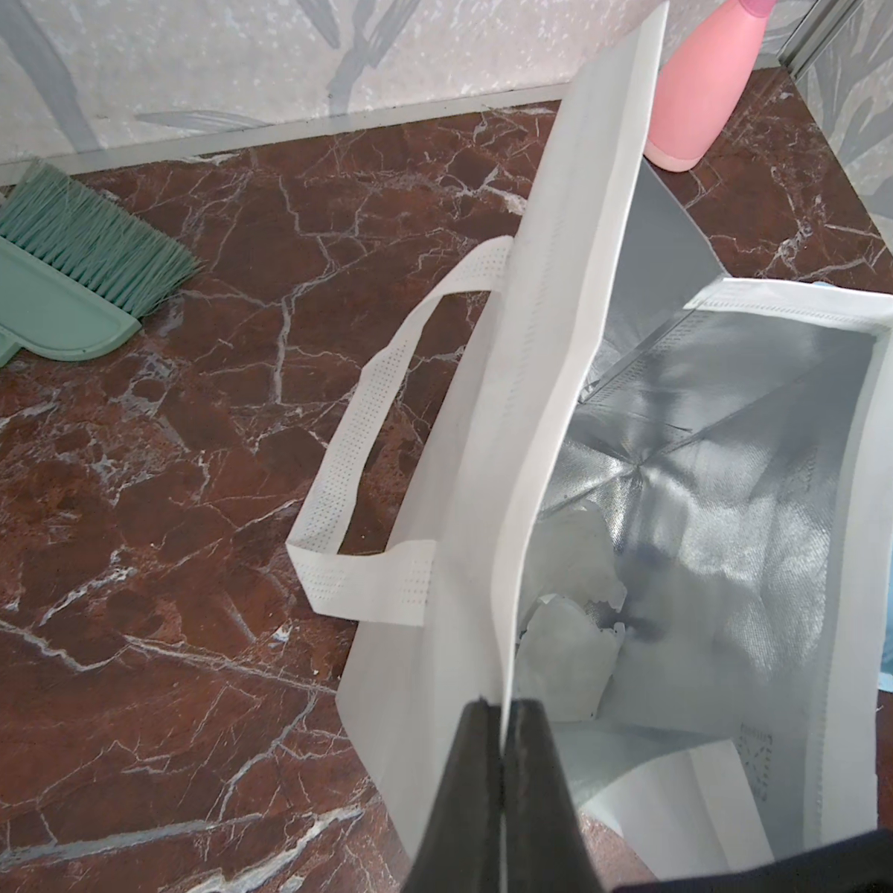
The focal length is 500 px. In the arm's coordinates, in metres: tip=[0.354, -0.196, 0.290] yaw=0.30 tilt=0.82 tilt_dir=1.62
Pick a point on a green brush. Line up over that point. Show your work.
Green brush: at (68, 271)
Where the gripper would land: (400, 649)
Offset right in the image ≈ -0.247 m
Offset up in the image ≈ 0.237 m
Image right, in the arm's axes = (cos(yaw), sin(yaw)) = (cos(0.30), sin(0.30)) = (0.955, 0.296)
Image up, in the arm's axes = (-sin(yaw), cos(yaw)) = (-0.296, 0.955)
Move = offset right × image right + offset up × image up = -0.247 × (0.955, 0.296) + 0.237 × (-0.296, 0.955) = (-0.306, 0.153) m
Goal = tip + move = (0.354, -0.196) + (-0.306, 0.153) = (0.048, -0.043) m
Length of the move = √((-0.306)² + 0.153²) = 0.342 m
Lined up before the move (within 0.02 m)? 0.342 ≥ 0.02, so no
